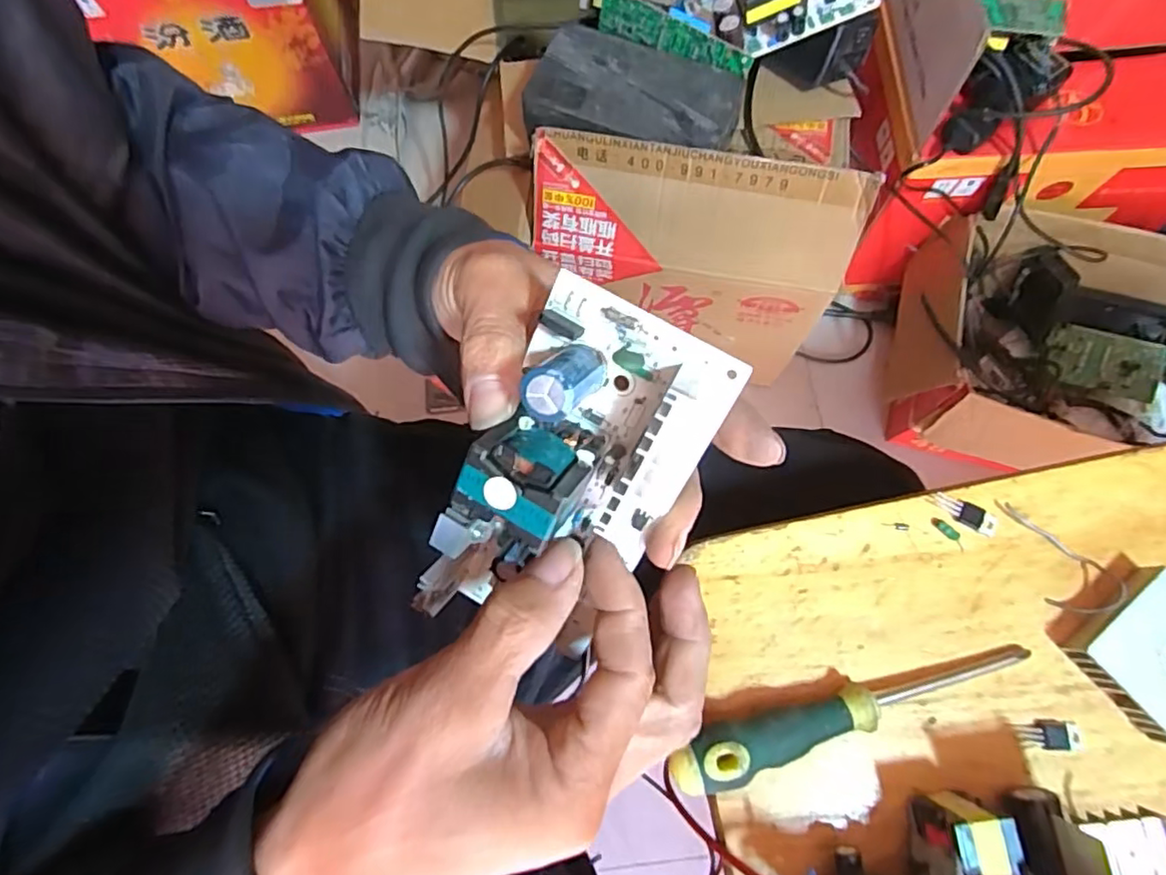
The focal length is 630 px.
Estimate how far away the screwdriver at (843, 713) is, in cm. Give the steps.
Edge pixels: (670, 774), (1028, 654)
Physical size parallel to the image plane ≈ 15.1 cm
Apparent size = √((1028 − 670)² + (774 − 654)²) = 378 px
Distance = focal length × physical size / apparent size = 630 × 15.1 / 378 = 25.2 cm
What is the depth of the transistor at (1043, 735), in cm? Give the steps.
Edge pixels: (1016, 735), (1079, 735)
Physical size parallel to the image plane ≈ 2.6 cm
Apparent size = 1079 − 1016 = 63 px
Distance = focal length × physical size / apparent size = 630 × 2.6 / 63 = 26.0 cm
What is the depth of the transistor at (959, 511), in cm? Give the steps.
Edge pixels: (930, 496), (996, 529)
Physical size parallel to the image plane ≈ 3.3 cm
Apparent size = √((996 − 930)² + (529 − 496)²) = 74 px
Distance = focal length × physical size / apparent size = 630 × 3.3 / 74 = 28.1 cm
